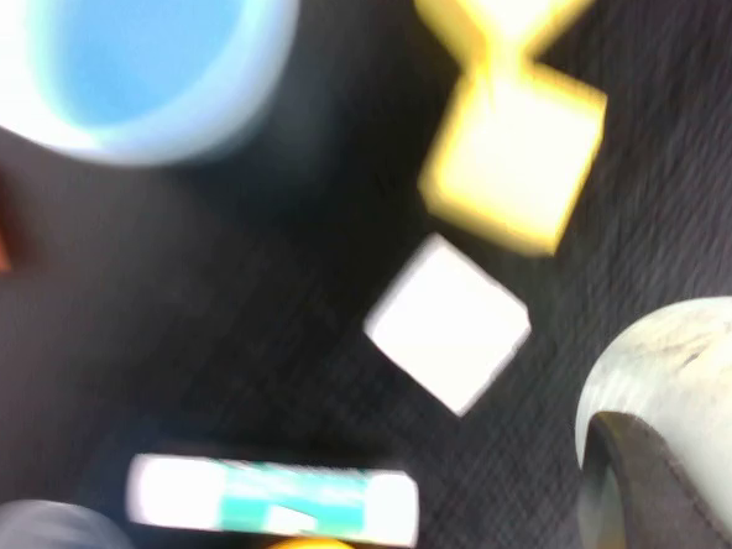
Query: Please tell me the depth of the white block @ (448, 323) as seen from the camera. Give it in m.
Result: roughly 0.22 m
Query: What distance is the surface at (362, 385) from the camera at in m?
Result: roughly 0.25 m
Query: How far is the surface at (654, 3) from me, looking through this camera in m?
Result: roughly 0.25 m
Query: Please tell me the depth of the surface at (187, 240) as seen from the camera. Give it in m.
Result: roughly 0.25 m
Query: How far from the camera would you say the surface at (680, 240) is in m?
Result: roughly 0.25 m
Query: depth of the surface at (40, 93)
Give it in m.
Result: roughly 0.24 m
